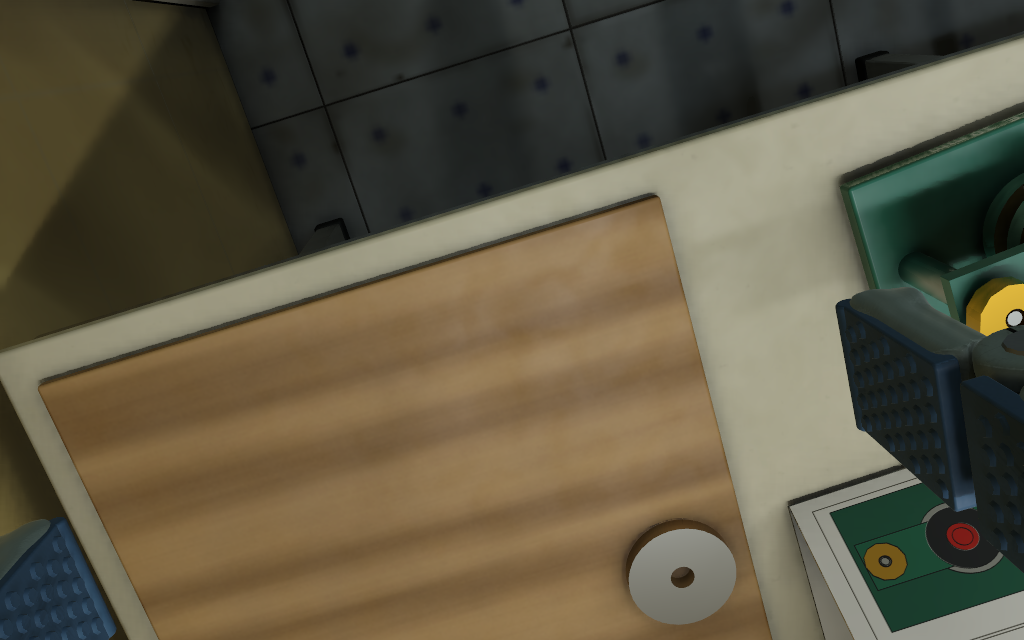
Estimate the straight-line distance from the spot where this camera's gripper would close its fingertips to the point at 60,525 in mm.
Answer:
70

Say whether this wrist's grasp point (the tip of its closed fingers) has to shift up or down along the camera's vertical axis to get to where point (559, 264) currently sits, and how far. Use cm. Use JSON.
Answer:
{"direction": "up", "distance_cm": 5.4}

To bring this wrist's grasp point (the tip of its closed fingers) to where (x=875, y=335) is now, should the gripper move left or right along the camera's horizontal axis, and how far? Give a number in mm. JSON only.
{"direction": "right", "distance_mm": 65}

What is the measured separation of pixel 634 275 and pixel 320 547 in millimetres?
217

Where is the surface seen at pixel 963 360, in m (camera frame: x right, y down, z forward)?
(0.063, 0.006, 0.132)

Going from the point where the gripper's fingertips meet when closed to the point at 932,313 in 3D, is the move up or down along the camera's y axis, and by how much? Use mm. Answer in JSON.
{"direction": "up", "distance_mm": 27}

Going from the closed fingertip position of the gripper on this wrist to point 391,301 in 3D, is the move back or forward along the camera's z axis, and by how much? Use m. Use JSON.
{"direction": "forward", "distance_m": 0.295}

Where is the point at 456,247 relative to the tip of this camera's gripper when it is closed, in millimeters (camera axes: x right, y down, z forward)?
(-19, -62, 297)

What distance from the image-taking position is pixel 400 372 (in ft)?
1.55

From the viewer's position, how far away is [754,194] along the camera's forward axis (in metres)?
0.47

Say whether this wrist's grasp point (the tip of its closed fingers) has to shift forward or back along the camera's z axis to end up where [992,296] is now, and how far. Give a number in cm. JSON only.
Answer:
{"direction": "forward", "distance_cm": 20.8}

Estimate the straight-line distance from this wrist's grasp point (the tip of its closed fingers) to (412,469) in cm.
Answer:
32.8

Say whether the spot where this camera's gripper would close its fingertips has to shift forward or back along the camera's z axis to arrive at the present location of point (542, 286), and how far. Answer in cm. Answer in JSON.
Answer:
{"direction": "forward", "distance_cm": 29.7}

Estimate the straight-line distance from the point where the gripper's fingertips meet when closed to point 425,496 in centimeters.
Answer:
33.4

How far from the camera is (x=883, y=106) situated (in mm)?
457

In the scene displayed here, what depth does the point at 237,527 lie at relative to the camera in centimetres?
49.3

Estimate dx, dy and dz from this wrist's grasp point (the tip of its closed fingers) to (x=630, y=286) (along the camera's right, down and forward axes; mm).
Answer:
(67, -43, 300)

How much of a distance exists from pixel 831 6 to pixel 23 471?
109.2 centimetres

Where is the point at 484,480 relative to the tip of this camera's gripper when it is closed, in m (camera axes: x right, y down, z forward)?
(-0.006, 0.057, 0.325)

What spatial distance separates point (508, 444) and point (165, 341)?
18.0 cm
